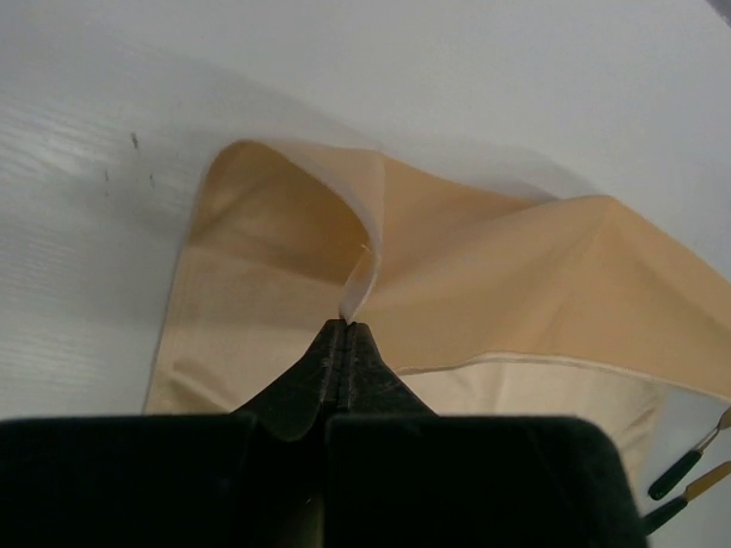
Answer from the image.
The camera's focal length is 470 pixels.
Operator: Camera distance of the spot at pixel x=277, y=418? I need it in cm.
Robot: Roughly 7 cm
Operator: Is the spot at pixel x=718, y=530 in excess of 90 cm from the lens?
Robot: No
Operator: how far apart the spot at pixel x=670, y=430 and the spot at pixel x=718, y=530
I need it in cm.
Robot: Roughly 22 cm
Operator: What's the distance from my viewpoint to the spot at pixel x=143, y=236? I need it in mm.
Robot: Roughly 238 mm
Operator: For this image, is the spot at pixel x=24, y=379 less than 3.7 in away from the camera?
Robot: No
